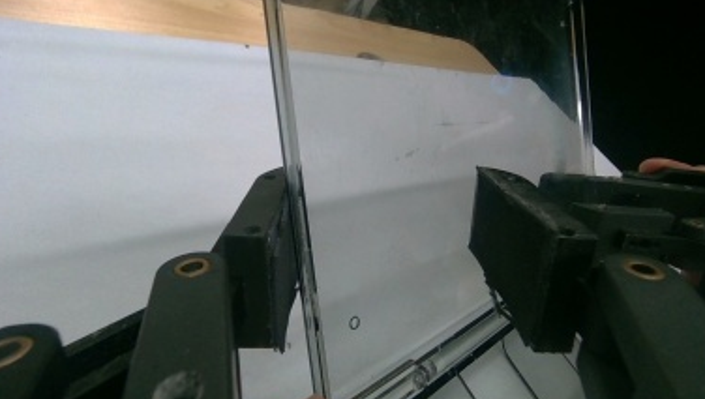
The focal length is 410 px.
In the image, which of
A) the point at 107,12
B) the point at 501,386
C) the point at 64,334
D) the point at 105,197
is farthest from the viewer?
the point at 107,12

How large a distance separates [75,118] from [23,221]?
0.051 m

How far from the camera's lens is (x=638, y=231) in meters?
0.169

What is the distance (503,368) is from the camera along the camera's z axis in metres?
0.182

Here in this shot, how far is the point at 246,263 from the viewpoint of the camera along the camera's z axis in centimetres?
7.3

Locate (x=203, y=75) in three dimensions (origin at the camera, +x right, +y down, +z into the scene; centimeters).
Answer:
(-7.8, -6.5, 21.0)

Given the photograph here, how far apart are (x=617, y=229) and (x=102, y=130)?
8.39 inches

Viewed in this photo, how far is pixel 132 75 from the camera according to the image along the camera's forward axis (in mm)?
185

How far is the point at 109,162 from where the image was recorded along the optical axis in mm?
152

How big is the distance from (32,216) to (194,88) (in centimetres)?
9.8

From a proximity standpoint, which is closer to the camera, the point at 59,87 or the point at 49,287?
the point at 49,287

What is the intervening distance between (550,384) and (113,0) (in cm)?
32.3

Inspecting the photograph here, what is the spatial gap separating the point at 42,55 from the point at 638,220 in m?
0.258

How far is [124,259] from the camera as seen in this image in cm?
13.2

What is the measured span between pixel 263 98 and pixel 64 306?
142 mm

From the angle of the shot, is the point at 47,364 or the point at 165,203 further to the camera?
the point at 165,203

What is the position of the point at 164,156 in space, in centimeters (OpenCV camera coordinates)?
(-7.8, -1.8, 16.6)

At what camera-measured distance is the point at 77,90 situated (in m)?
0.165

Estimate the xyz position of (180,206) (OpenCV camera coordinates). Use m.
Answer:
(-0.066, 0.003, 0.155)

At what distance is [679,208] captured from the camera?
0.208m

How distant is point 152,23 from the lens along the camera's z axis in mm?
252

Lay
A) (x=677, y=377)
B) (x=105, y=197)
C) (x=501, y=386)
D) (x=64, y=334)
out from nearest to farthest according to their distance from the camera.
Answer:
(x=677, y=377) → (x=64, y=334) → (x=105, y=197) → (x=501, y=386)

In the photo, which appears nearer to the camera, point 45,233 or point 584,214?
point 45,233
